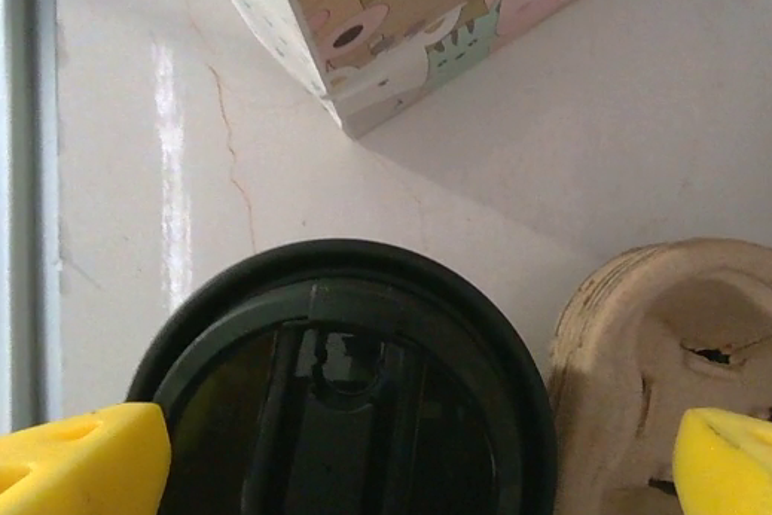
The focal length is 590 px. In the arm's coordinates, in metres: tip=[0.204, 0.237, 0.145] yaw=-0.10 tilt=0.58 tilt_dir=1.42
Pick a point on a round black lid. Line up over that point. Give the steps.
Round black lid: pixel (342, 418)
Going straight down, the gripper lands at: (419, 417)
Error right in the picture ≈ -0.014 m
Error up in the picture ≈ 0.000 m
Picture right, in the arm's axes = (cos(yaw), sin(yaw)) = (cos(-0.10), sin(-0.10)) = (0.995, -0.100)
Picture up, in the arm's axes = (-sin(yaw), cos(yaw)) = (0.100, 0.995)
Move = error right × picture right + error up × picture up = -0.014 × (0.995, -0.100) + 0.000 × (0.100, 0.995) = (-0.014, 0.001) m
New position = tip + move = (0.204, 0.237) + (-0.014, 0.001) = (0.190, 0.238) m
Distance to move = √((-0.014)² + 0.001²) = 0.014 m
Already lined up (within 0.02 m)? 0.014 < 0.02, so yes
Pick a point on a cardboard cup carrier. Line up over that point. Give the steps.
Cardboard cup carrier: pixel (714, 344)
Going straight down, the gripper lands at: (419, 417)
Error right in the picture ≈ 0.096 m
Error up in the picture ≈ 0.007 m
Picture right, in the arm's axes = (cos(yaw), sin(yaw)) = (cos(-0.10), sin(-0.10)) = (0.995, -0.100)
Picture up, in the arm's axes = (-sin(yaw), cos(yaw)) = (0.100, 0.995)
Move = error right × picture right + error up × picture up = 0.096 × (0.995, -0.100) + 0.007 × (0.100, 0.995) = (0.096, -0.003) m
New position = tip + move = (0.204, 0.237) + (0.096, -0.003) = (0.300, 0.234) m
Distance to move = √(0.096² + (-0.003)²) = 0.096 m
Already lined up (within 0.02 m)? 0.096 ≥ 0.02, so no
